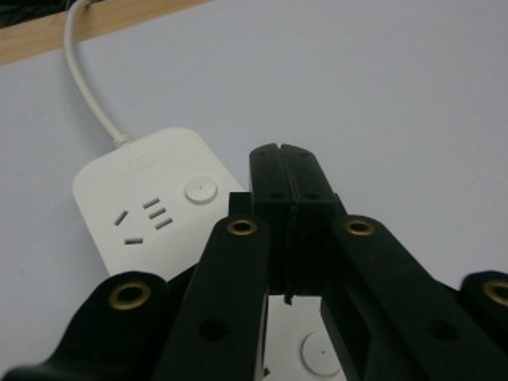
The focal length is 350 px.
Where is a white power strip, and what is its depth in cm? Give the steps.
Location: (151, 189)
Endpoints: (94, 238), (228, 172)
Size in the image = sqrt((228 - 94)**2 + (238 - 172)**2) = 149 px
Actual size ~ 6.6 cm
Distance = focal length * actual size / size in the image = 350 * 6.6 / 149 = 15.5 cm
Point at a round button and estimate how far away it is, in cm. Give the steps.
Location: (200, 188)
Endpoints: (184, 190), (216, 190)
Size in the image = 216 - 184 = 32 px
Actual size ~ 1.5 cm
Distance = focal length * actual size / size in the image = 350 * 1.5 / 32 = 16.4 cm
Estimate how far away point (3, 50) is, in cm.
31.7
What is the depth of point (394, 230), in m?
0.18
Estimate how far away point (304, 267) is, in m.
0.09
